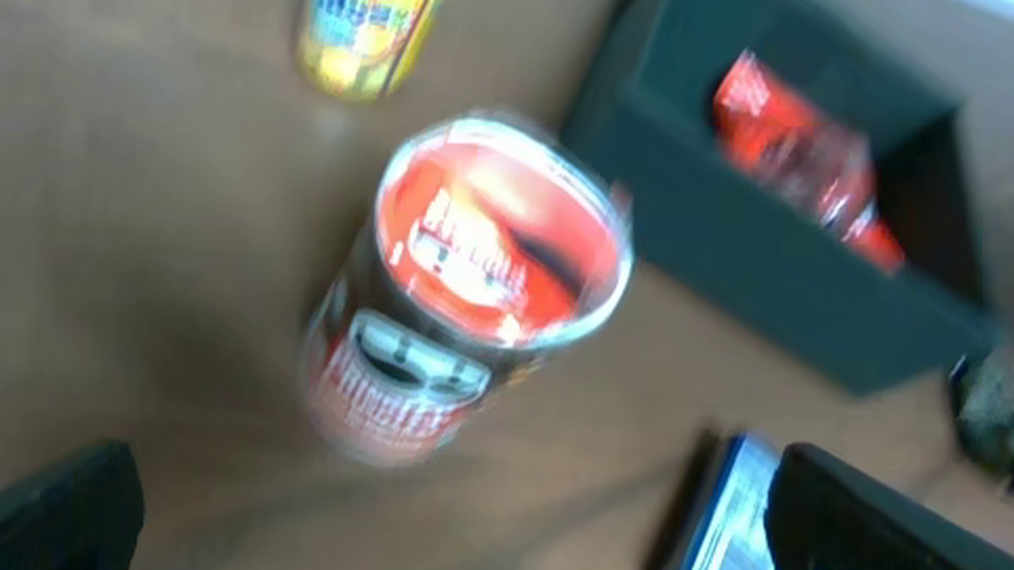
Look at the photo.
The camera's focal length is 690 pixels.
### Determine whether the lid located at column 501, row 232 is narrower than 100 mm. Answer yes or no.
yes

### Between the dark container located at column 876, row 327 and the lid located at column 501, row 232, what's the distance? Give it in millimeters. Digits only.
211

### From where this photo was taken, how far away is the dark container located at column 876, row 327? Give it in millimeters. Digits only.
305

